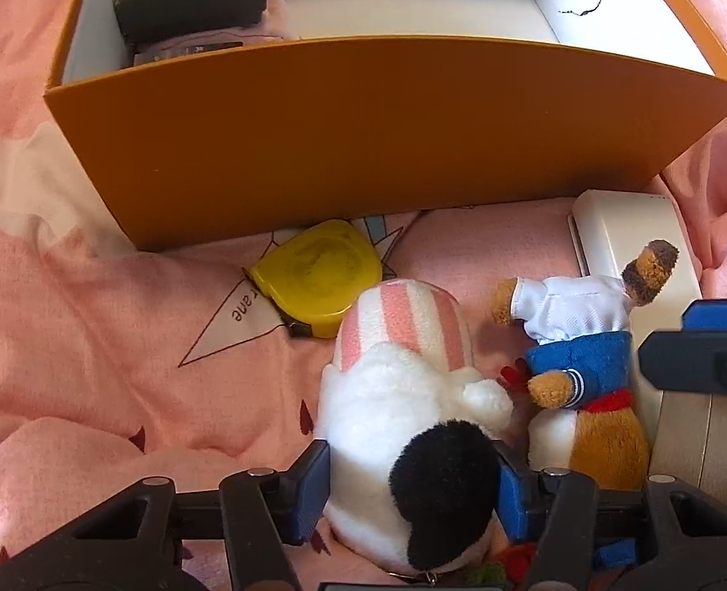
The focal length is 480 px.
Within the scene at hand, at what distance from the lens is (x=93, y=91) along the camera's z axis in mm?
117

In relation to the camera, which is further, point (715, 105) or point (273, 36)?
point (273, 36)

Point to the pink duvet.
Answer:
[57,294]

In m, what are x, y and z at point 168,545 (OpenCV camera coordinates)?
(-0.035, 0.042, 0.071)

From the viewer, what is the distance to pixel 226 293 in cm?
20.7

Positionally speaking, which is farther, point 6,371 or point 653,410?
point 653,410

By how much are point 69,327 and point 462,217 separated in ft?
0.627

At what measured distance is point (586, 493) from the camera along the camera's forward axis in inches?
3.23

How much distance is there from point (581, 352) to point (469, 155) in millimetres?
95

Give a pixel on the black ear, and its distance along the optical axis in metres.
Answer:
(449,487), 0.119 metres

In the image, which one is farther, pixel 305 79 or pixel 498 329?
pixel 498 329

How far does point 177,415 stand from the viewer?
0.184 metres

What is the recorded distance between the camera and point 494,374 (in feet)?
0.665

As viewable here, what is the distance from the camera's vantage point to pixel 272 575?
6.3 cm

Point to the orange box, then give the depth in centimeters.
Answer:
(386, 132), 17.4 centimeters

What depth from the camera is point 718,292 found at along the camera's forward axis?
222mm

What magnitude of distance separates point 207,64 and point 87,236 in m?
0.107

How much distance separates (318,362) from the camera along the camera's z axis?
0.687ft

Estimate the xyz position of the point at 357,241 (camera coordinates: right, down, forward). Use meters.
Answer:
(-0.003, -0.025, 0.223)

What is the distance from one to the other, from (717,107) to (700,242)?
0.104 meters
